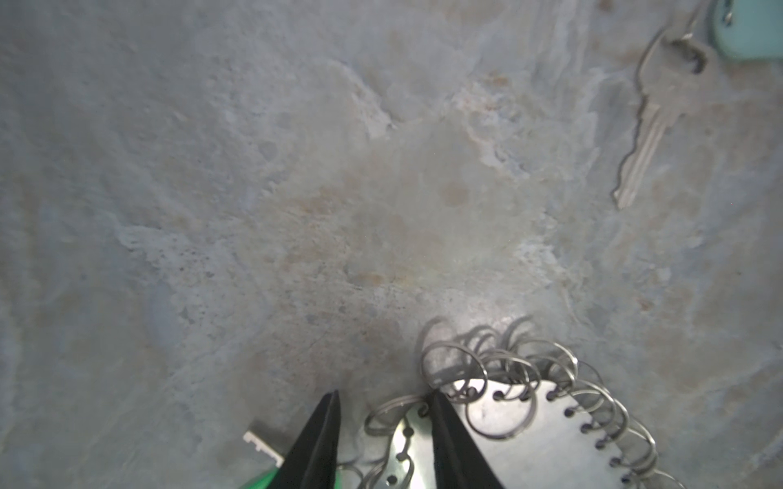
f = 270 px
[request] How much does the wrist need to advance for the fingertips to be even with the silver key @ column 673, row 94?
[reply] Approximately 38 millimetres
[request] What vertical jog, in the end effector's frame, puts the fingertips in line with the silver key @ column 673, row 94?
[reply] 90 millimetres up
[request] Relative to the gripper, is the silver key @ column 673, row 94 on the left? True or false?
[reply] False
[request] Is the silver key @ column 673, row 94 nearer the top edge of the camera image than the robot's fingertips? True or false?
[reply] True
